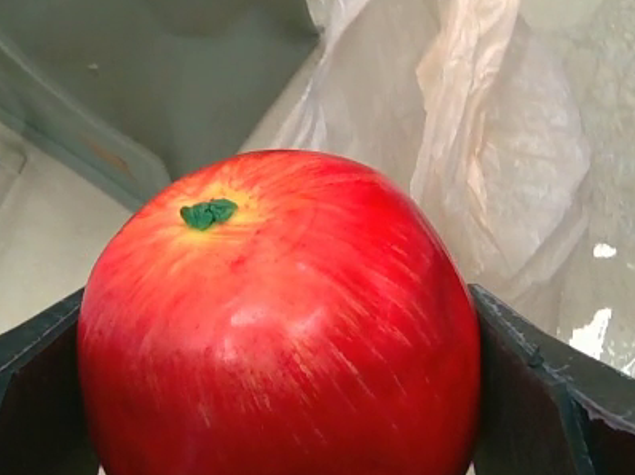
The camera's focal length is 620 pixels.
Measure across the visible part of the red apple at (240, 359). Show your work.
True span ~ 7.0 cm
Endpoints: (78, 359), (479, 359)
Span in pixels = 479 - 78 = 401 px
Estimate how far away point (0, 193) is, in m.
0.502
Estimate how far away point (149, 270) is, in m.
0.103
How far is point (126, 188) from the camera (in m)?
0.482
